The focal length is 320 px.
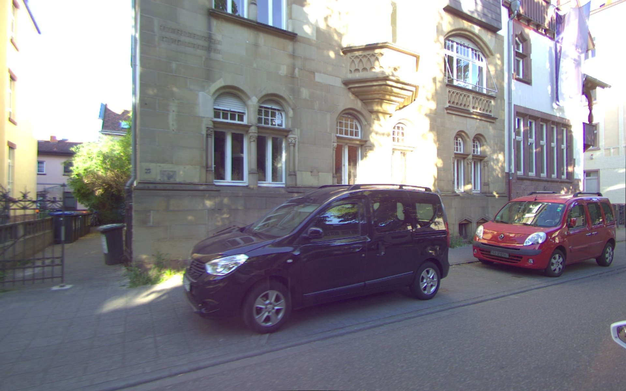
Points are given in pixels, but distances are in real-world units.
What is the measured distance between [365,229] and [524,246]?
15.0ft

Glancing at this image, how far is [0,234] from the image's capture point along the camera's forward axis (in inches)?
268

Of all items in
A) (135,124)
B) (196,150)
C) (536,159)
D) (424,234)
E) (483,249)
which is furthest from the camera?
(536,159)

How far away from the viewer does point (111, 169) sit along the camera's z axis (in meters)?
15.8

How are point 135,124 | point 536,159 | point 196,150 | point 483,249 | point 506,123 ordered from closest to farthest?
point 196,150, point 135,124, point 483,249, point 506,123, point 536,159

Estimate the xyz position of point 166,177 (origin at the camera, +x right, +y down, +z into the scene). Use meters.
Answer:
(-2.97, -0.39, 6.39)

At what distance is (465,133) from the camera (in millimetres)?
11664

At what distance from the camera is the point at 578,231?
24.9 ft

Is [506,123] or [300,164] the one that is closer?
[300,164]

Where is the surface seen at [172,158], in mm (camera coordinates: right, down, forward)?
(-2851, -760, 6402)

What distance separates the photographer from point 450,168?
11.2 m

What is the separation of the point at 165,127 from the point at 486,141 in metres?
11.2

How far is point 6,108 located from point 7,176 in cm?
308

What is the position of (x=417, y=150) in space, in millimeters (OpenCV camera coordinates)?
(3190, -1427, 10034)

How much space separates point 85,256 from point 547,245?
11.3 meters

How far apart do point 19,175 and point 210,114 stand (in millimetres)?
16400

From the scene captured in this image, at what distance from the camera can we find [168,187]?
629 cm

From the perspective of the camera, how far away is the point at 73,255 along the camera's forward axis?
8.73 meters

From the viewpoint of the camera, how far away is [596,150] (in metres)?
28.6

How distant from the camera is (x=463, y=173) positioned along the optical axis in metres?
11.8

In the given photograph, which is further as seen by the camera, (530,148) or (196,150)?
(530,148)

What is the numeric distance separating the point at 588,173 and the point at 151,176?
3653cm

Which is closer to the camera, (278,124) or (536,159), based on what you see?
(278,124)
